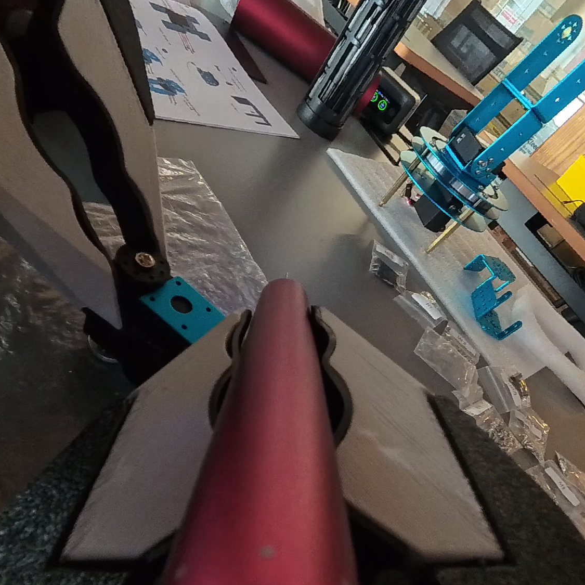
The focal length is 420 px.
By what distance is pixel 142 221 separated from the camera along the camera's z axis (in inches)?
6.30

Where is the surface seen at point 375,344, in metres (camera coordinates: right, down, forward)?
(0.059, 0.040, 0.298)

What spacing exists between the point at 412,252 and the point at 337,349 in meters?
0.340

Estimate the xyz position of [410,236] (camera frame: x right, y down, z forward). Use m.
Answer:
(0.123, -0.052, 0.455)

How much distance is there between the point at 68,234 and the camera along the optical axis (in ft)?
0.433

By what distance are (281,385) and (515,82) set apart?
1.485ft

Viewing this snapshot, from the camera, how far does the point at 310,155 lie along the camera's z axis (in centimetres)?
46.2

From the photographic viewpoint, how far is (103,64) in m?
0.152

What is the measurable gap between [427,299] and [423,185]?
12.5cm

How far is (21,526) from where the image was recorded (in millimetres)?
61

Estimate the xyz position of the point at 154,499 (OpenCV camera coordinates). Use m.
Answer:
(-0.023, 0.036, 0.066)

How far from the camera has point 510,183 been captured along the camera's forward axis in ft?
4.242

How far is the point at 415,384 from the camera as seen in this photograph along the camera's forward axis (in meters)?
0.096

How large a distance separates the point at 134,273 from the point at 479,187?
37.0cm

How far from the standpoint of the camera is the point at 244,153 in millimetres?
380

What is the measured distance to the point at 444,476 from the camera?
0.235ft
